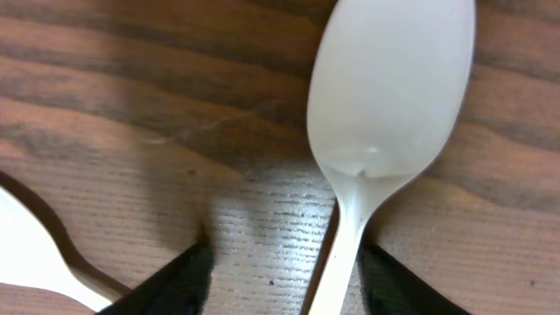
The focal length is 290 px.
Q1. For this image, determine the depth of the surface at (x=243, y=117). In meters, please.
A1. Close to 0.075m.

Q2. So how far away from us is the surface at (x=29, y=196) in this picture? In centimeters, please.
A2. 8.4cm or so.

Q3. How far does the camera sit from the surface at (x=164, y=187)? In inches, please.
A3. I'd say 3.3in.

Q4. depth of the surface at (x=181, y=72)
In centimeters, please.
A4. It's 6.9cm away.

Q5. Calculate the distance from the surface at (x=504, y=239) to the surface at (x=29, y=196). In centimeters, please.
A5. Roughly 15.1cm.

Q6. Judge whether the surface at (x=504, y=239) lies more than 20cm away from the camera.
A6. Nope.

